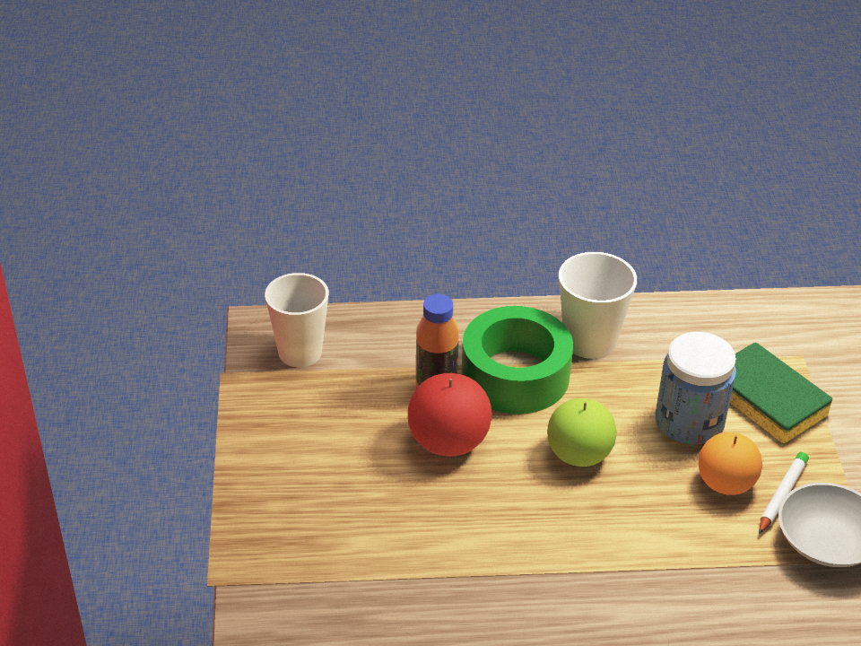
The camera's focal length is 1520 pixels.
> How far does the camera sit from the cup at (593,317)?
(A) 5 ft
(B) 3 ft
A
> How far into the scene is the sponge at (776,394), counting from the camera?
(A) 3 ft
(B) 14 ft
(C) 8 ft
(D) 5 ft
D
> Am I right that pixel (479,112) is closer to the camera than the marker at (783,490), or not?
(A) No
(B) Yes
A
